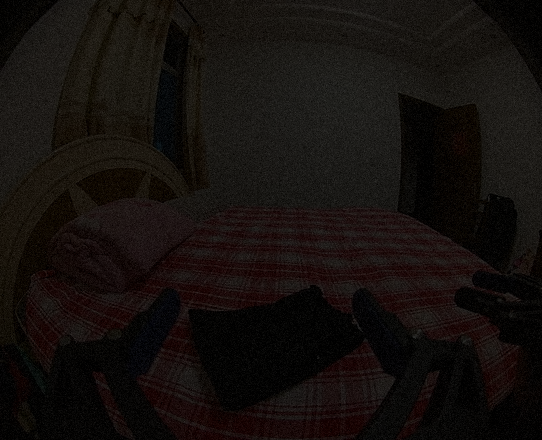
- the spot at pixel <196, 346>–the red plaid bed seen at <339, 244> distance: 0.708 m
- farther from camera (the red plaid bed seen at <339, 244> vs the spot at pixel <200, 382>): the red plaid bed seen at <339, 244>
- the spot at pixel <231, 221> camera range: 1.209 m
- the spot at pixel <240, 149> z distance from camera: 2.239 m
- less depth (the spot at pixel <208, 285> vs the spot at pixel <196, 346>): the spot at pixel <196, 346>
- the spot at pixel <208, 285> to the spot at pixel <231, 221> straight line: 0.693 m
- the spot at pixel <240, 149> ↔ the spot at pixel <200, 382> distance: 2.295 m
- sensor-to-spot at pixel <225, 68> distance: 1.960 m
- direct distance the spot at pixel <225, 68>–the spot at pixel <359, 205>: 2.365 m
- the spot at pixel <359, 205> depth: 2.384 m
